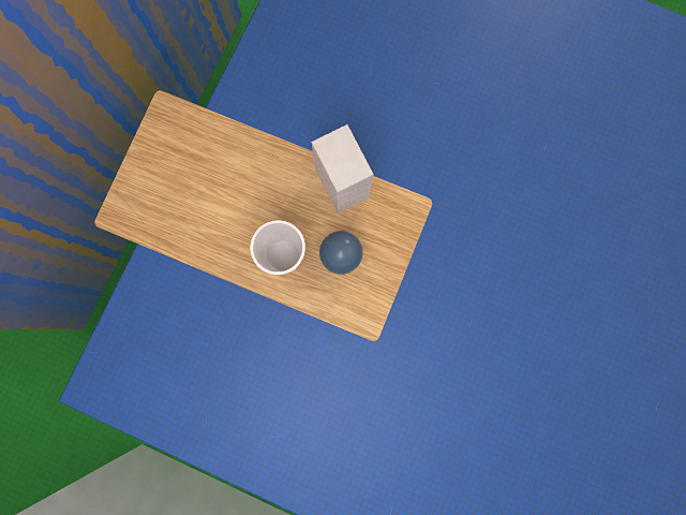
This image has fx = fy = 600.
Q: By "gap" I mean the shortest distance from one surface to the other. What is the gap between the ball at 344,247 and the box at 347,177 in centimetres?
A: 2.9
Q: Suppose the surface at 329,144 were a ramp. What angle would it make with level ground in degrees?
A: 0
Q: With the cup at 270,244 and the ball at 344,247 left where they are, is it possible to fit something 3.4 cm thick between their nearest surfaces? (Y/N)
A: N.
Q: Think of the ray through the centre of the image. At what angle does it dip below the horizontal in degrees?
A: 83
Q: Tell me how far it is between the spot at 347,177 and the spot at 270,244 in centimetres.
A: 16.0
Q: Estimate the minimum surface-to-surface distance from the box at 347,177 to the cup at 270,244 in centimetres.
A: 5.9
